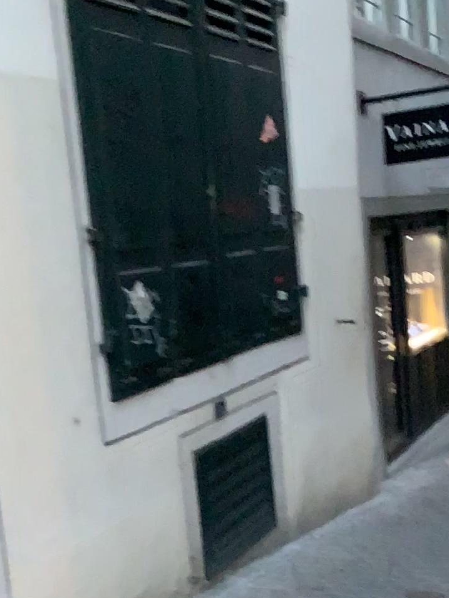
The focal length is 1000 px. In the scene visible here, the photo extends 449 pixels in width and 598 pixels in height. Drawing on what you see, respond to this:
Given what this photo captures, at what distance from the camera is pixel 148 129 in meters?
4.38

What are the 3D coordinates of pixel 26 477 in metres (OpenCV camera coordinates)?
(-0.69, 0.62, 3.47)

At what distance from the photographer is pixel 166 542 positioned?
14.3ft

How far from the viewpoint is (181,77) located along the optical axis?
4.68 meters

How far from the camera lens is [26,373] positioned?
3511 millimetres

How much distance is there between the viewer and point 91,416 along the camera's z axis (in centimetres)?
389

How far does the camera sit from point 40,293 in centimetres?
361

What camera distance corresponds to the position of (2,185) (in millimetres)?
3454

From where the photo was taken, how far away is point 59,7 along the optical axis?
381cm

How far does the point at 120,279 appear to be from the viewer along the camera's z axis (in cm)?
412
